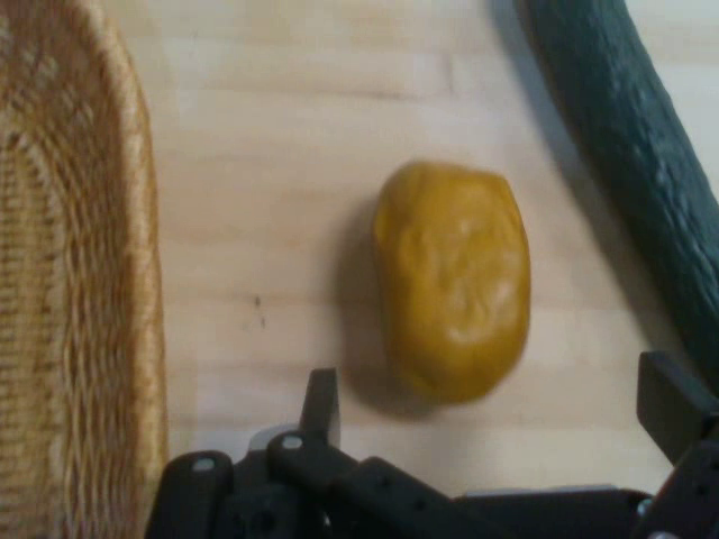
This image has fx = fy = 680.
(1) i need the depth for the potato at (454, 279)
I need it in cm. Roughly is fine. Leave out the unit.
Solution: 23
(2) How far is the cucumber at (629, 145) to the potato at (454, 279)? I need it in cm. Roughly is fine. Leave out the unit.
Solution: 11
(3) Depth to the cucumber at (629, 145), please. I need it in cm. Roughly is fine. Leave out the unit.
Solution: 28
(4) Report the depth value at the surface at (528, 94). I need it in cm. Roughly is fine. Leave out the unit.
Solution: 31
(5) I'm wondering how far the surface at (630, 439) is from the surface at (528, 94). I need it in cm. Roughly is fine. Leave out the unit.
Solution: 16
(6) What's the range from the camera to the surface at (239, 131)? I need it in cm. Roughly is fine. Leave out the unit.
Solution: 29
(7) Is it the surface at (207, 146) or the surface at (148, 258) that's closer to the camera?
Solution: surface at (148, 258)
